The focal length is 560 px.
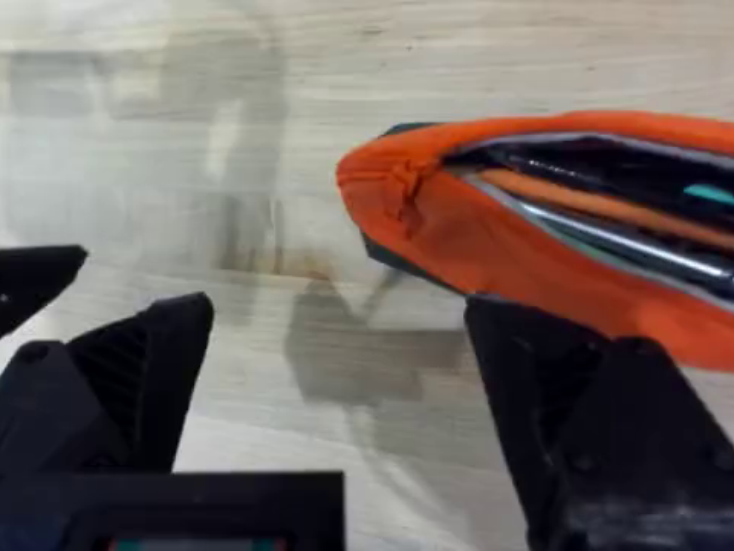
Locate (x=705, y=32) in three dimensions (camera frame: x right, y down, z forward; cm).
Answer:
(16.7, -12.0, 28.5)

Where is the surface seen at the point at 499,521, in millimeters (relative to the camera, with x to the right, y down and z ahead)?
(69, 130, 302)

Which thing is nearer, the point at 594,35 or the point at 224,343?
the point at 594,35

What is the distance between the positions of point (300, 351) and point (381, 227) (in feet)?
0.341

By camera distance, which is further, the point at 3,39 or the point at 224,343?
the point at 3,39

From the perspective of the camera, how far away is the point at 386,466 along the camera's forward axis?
317mm

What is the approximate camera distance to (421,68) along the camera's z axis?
317 millimetres

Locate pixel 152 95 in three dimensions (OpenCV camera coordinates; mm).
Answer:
(-141, -118, 357)

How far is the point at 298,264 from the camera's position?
33.1 centimetres

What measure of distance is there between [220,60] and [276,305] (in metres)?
0.159

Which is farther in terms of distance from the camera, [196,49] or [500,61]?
[196,49]

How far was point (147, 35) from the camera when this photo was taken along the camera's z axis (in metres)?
0.359

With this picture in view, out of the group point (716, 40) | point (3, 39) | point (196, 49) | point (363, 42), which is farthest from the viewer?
point (3, 39)

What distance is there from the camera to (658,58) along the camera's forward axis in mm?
289

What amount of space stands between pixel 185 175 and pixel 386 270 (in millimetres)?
144

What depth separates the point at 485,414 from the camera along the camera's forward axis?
0.305 meters

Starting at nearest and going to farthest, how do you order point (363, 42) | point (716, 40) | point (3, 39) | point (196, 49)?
point (716, 40) < point (363, 42) < point (196, 49) < point (3, 39)

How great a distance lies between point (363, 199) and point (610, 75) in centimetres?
14.9

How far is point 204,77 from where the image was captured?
0.349 m

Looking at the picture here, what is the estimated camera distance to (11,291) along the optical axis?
202 millimetres

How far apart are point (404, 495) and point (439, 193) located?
0.581ft

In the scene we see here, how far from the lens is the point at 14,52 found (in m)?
0.384

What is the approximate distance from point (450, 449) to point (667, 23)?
0.247 meters
